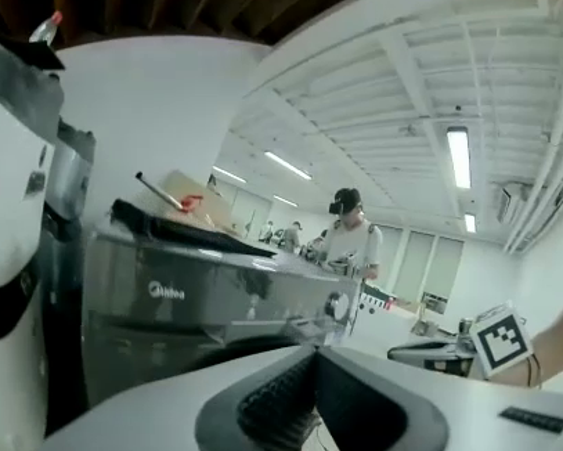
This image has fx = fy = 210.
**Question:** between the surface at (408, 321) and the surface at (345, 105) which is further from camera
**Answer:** The surface at (408, 321)

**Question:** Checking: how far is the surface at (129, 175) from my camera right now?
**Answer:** Roughly 4.3 feet

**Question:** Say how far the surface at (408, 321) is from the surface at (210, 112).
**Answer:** Roughly 12.9 feet

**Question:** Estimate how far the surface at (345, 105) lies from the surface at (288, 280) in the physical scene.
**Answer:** Roughly 8.5 feet

